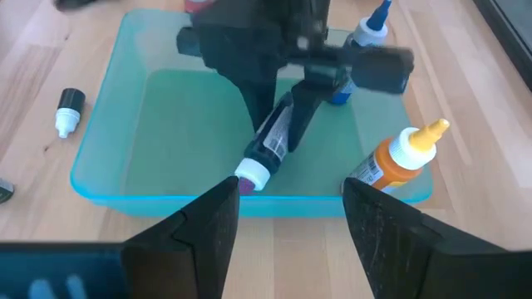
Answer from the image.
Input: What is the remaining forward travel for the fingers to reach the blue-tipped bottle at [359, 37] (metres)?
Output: 0.173
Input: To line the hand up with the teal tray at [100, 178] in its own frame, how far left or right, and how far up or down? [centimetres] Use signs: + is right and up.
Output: -14.2, -4.1
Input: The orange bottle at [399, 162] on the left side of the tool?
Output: No
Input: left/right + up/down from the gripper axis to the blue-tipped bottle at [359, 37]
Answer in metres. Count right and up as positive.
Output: +0.076, +0.064
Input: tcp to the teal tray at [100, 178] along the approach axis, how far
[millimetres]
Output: 95
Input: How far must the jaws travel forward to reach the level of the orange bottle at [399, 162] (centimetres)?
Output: 7.8
